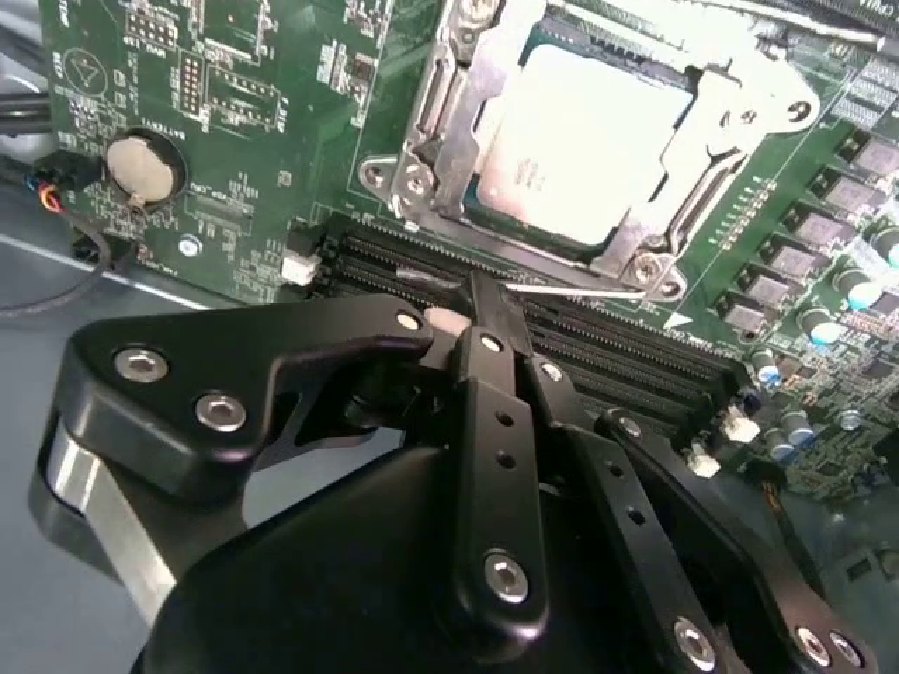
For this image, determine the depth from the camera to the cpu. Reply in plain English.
Depth: 5.5 in.
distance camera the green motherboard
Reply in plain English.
6.4 in.
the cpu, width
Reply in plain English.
About 1.7 in.
